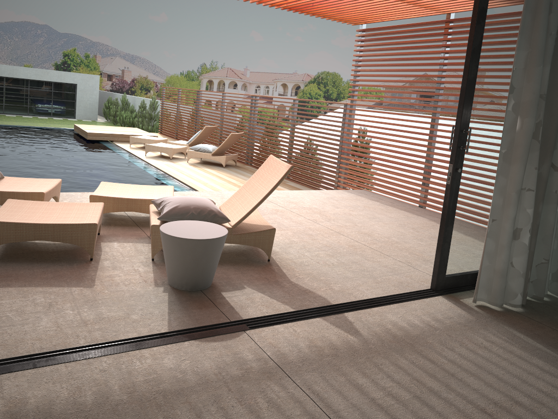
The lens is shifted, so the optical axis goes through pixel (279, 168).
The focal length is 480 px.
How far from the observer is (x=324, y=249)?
4.59 meters

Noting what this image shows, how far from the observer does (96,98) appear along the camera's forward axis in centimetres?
2977

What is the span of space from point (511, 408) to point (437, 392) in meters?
0.34

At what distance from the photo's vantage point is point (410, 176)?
24.3 feet

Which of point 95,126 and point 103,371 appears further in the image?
point 95,126

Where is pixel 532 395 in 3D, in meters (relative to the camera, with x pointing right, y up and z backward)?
(1.27, -1.13, -2.41)

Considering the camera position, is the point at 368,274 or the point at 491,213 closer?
the point at 491,213

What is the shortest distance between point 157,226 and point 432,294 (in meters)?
2.17

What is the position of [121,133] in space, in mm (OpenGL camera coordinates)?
(-4588, 1020, -14005)

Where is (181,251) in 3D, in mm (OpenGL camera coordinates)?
(-645, -544, -3193)

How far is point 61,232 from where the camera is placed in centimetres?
357

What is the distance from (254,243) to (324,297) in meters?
0.83

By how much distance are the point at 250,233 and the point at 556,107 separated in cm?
248

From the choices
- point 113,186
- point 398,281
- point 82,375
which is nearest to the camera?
point 82,375

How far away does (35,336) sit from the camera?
8.25 feet

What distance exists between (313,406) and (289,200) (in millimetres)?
4593

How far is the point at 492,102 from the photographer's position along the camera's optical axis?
12.2 feet

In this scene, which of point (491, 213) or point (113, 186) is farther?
point (113, 186)

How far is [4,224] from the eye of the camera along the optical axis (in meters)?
3.45

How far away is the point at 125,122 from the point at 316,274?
22.7m

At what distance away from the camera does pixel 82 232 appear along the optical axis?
3607 millimetres

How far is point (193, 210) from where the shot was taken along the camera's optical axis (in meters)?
3.90

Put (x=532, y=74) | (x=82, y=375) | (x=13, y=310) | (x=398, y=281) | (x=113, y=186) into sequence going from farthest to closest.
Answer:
(x=113, y=186), (x=398, y=281), (x=532, y=74), (x=13, y=310), (x=82, y=375)
